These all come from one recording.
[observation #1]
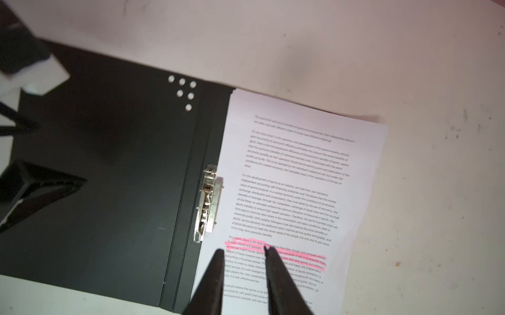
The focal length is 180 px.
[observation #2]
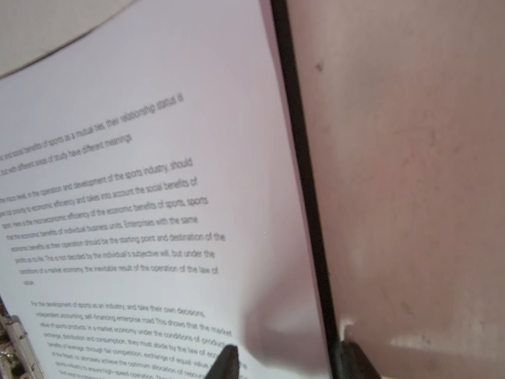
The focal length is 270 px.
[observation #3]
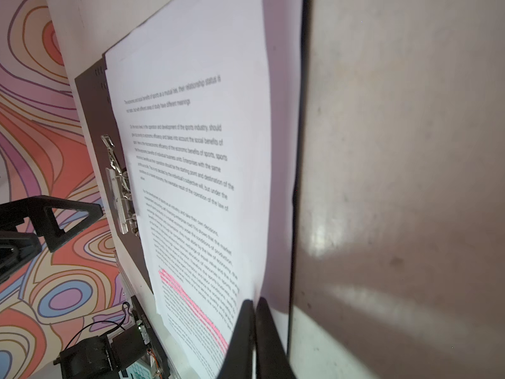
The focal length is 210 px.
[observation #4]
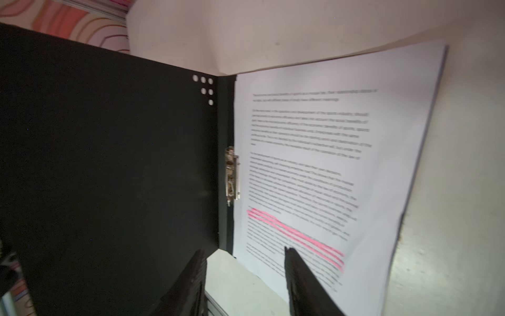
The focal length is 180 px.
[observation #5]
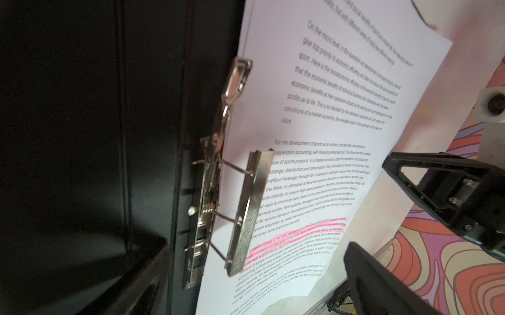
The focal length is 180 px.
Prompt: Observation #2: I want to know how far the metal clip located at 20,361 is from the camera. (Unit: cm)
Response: 19.2 cm

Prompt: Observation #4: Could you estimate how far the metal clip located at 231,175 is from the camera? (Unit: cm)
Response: 30.6 cm

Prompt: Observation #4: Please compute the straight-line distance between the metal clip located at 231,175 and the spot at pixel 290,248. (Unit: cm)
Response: 21.8 cm

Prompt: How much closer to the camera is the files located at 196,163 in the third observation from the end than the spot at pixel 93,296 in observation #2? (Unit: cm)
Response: 2.1 cm

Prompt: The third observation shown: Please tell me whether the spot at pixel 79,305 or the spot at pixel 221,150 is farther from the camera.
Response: The spot at pixel 79,305

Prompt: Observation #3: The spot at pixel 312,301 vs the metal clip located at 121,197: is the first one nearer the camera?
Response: Yes

